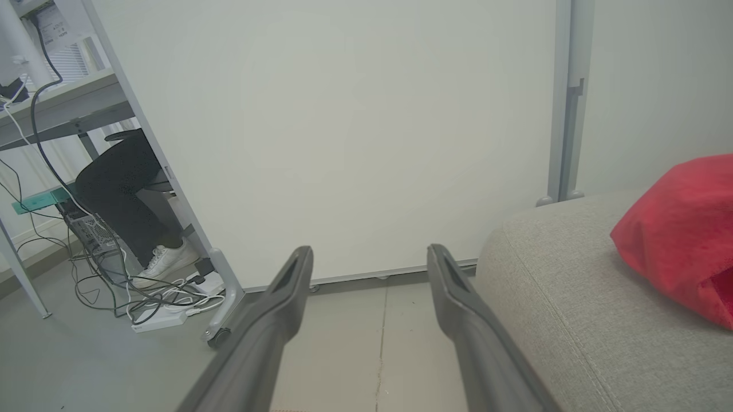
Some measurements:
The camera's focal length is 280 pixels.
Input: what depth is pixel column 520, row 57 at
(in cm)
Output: approximately 58 centimeters
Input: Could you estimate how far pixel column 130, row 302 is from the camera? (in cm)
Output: approximately 107 centimeters
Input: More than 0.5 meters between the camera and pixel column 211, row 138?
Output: yes
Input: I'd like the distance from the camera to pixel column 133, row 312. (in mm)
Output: approximately 1017 millimeters
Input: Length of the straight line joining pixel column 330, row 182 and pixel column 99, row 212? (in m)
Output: approximately 0.97 meters
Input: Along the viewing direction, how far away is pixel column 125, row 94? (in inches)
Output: approximately 26 inches
